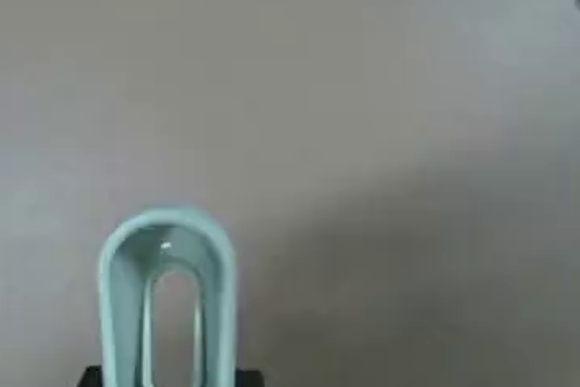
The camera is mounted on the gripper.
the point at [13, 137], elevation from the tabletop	0.0 centimeters
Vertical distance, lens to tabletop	34.5 centimeters
